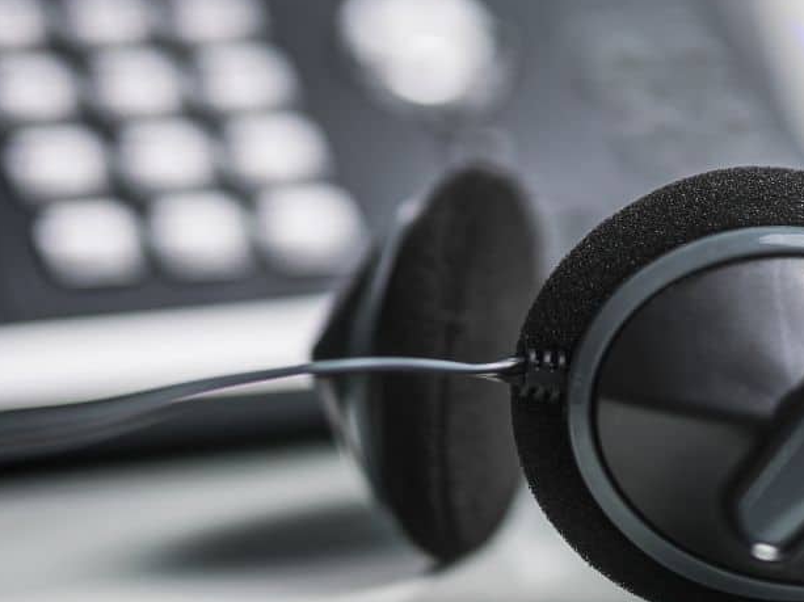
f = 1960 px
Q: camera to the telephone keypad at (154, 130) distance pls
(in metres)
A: about 0.350 m
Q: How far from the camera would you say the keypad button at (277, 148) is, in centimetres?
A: about 35.2 cm
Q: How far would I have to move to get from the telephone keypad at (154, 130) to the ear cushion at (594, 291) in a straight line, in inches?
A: about 5.8 in
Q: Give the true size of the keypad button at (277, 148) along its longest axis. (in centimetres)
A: about 1.9 cm
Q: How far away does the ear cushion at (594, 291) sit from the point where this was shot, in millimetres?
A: about 226 mm
